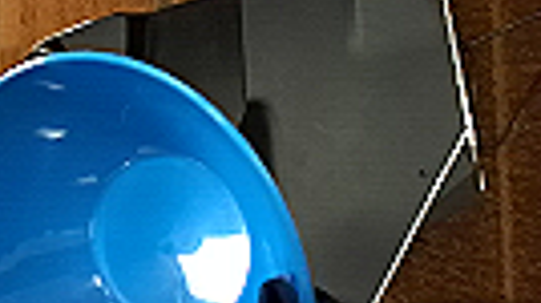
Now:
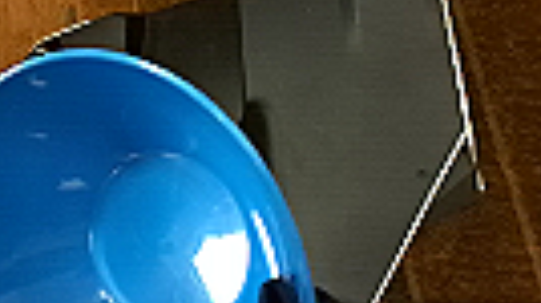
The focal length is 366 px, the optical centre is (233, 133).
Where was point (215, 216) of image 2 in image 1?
moved
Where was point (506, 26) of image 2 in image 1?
out of view
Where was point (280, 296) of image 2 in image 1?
on the gripper
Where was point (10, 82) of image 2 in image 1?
on the gripper
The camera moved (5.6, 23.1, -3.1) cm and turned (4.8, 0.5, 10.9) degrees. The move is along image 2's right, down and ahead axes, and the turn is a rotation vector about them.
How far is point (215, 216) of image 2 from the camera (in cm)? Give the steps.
Same point in image 1: it moved, so can't triangulate
Depth ≈ 16.0 cm
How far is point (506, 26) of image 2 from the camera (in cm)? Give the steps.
Same point in image 1: out of view, so can't triangulate
Depth ≈ 61.2 cm
